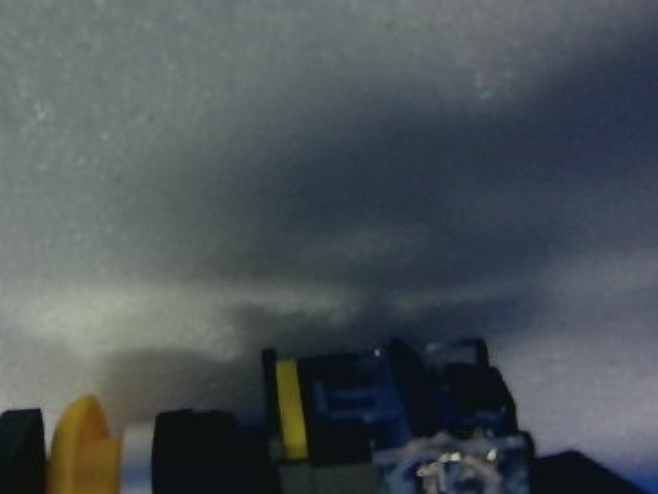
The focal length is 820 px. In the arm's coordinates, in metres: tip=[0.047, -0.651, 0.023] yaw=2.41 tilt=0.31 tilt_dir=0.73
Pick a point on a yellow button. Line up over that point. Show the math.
Yellow button: at (314, 482)
Spot straight below the gripper: (285, 427)
Gap right in the picture ≈ 0.003 m
Gap up in the picture ≈ 0.016 m (measured in the arm's xy plane; from this camera angle, the point appears below the landing spot)
Picture right, in the arm's axes = (cos(yaw), sin(yaw)) = (cos(2.41), sin(2.41)) = (-0.744, 0.668)
Picture up, in the arm's axes = (-sin(yaw), cos(yaw)) = (-0.668, -0.744)
Move = gap right × picture right + gap up × picture up = 0.003 × (-0.744, 0.668) + 0.016 × (-0.668, -0.744) = (-0.013, -0.010) m
Goal = tip + move = (0.047, -0.651) + (-0.013, -0.010) = (0.034, -0.661) m
Length of the move = √((-0.013)² + (-0.010)²) = 0.016 m
Lined up before the move (within 0.02 m)? 0.016 < 0.02, so yes
